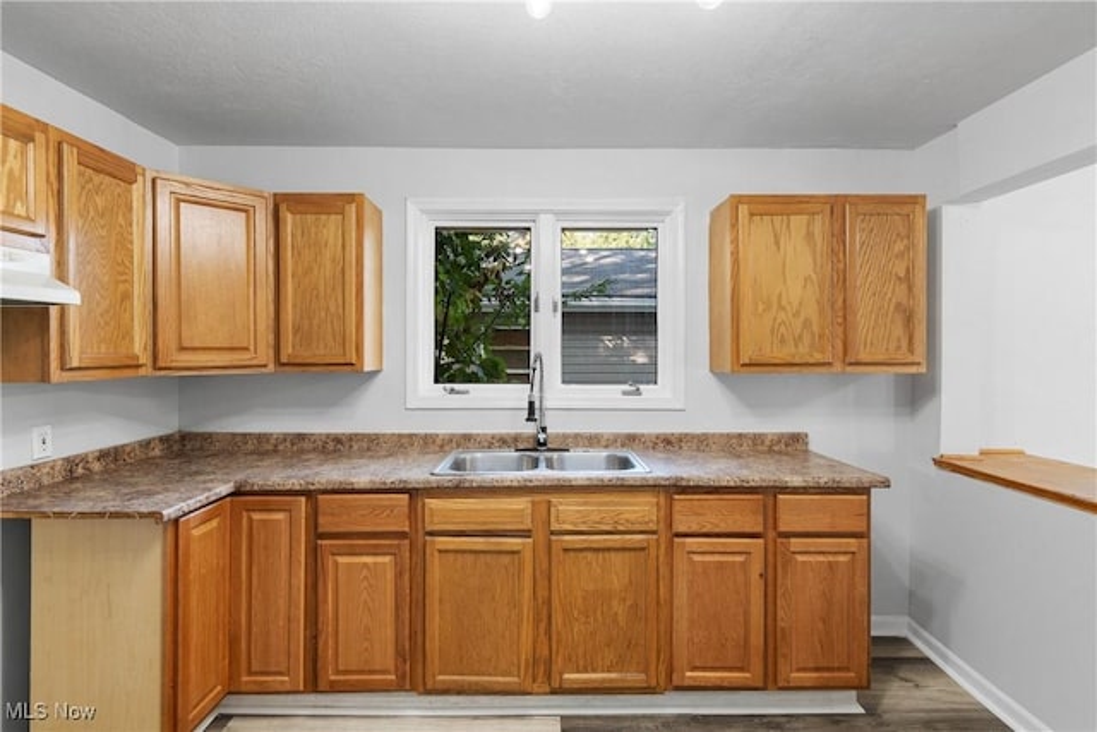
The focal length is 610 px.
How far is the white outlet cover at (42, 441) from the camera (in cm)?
209.4
